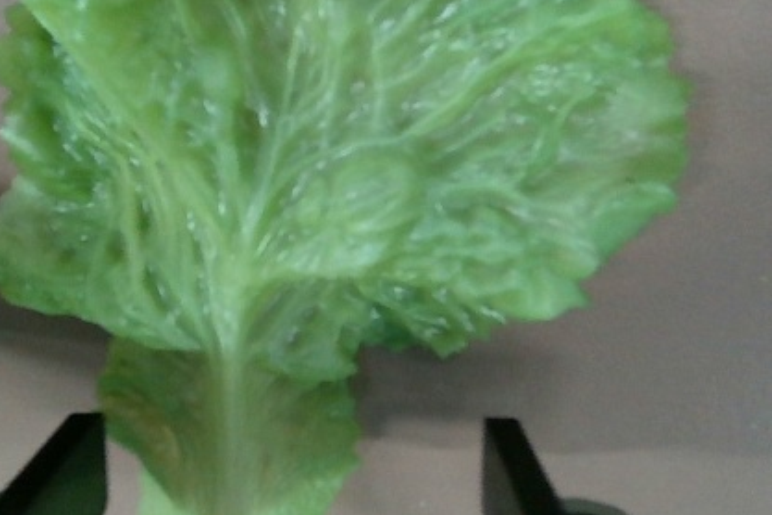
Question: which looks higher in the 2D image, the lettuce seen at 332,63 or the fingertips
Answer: the lettuce seen at 332,63

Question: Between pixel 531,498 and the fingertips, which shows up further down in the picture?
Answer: pixel 531,498

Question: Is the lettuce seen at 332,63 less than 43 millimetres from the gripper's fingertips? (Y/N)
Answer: N

